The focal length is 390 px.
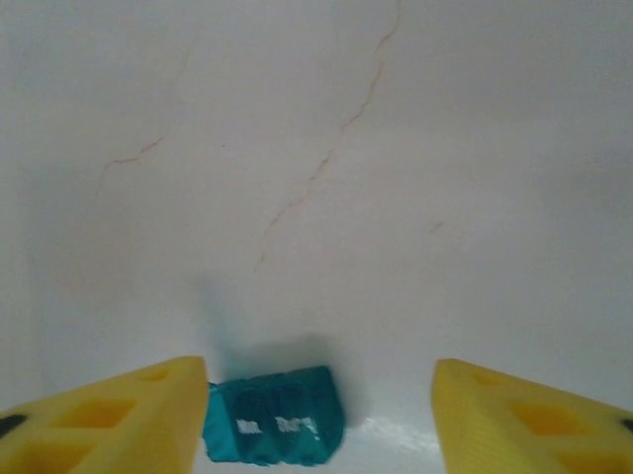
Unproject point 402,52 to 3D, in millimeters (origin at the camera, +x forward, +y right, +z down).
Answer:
(161, 37, -77)

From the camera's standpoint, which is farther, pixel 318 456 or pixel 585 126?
pixel 318 456

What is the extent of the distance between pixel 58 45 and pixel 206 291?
0.244 metres

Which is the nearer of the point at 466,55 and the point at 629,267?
the point at 629,267

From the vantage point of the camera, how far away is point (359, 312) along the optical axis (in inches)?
7.16

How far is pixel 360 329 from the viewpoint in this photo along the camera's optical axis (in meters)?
0.182

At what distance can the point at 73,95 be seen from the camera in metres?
0.303

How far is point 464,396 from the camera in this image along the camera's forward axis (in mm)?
75

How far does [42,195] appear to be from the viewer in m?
0.345

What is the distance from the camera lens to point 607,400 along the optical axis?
0.133m

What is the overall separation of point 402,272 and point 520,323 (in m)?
0.049

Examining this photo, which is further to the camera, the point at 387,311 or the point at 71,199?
the point at 71,199

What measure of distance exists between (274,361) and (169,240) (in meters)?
0.106

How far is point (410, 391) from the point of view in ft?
0.561

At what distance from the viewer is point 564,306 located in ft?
0.451

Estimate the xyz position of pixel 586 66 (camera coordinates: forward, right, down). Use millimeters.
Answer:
(128, 91, -57)

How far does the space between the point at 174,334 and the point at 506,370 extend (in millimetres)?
200

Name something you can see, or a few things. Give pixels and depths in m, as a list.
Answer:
- pill box [275, 417]: 0.185 m
